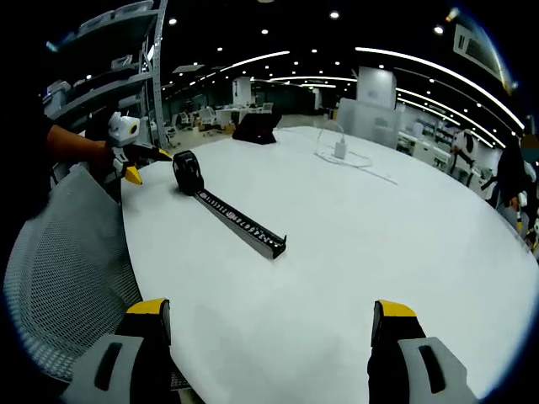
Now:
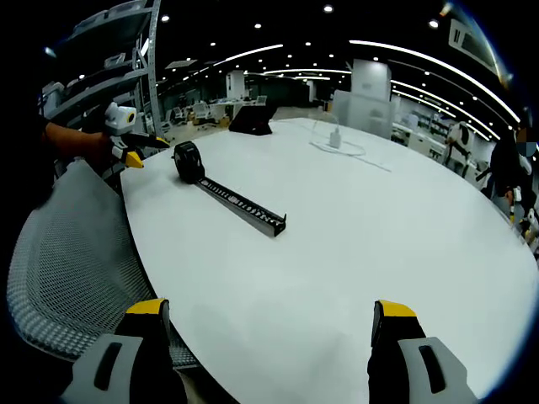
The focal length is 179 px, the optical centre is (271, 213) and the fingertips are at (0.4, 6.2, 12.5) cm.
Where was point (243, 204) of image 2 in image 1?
[242, 222]
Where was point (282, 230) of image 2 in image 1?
[282, 251]
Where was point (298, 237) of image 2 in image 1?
[298, 259]
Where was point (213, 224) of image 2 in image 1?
[209, 242]
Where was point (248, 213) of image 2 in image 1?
[246, 232]
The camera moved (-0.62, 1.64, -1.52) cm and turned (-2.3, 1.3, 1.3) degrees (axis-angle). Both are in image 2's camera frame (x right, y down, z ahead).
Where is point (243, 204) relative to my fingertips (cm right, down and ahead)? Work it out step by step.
In image 1: (242, 222)
Lens distortion: too large to triangulate
Depth: about 27.3 cm
Right of the camera = (x - centre x) * depth / focal length = (243 - 271) * 27.3 / 179 = -4.3 cm
Down from the camera = (y - centre y) * depth / focal length = (204 - 213) * 27.3 / 179 = -1.4 cm
From the fingertips = (right, down, depth) - fingertips = (-4.3, -1.4, 27.3) - (0.4, 6.2, 12.5) = (-4.7, -7.6, 14.8) cm
Between the fingers? no
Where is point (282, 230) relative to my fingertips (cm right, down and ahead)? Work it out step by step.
In image 1: (282, 251)
Lens distortion: too large to triangulate
Depth: about 24.2 cm
Right of the camera = (x - centre x) * depth / focal length = (282 - 271) * 24.2 / 179 = 1.5 cm
Down from the camera = (y - centre y) * depth / focal length = (230 - 213) * 24.2 / 179 = 2.3 cm
From the fingertips = (right, down, depth) - fingertips = (1.5, 2.3, 24.2) - (0.4, 6.2, 12.5) = (1.1, -3.9, 11.7) cm
Between the fingers? no
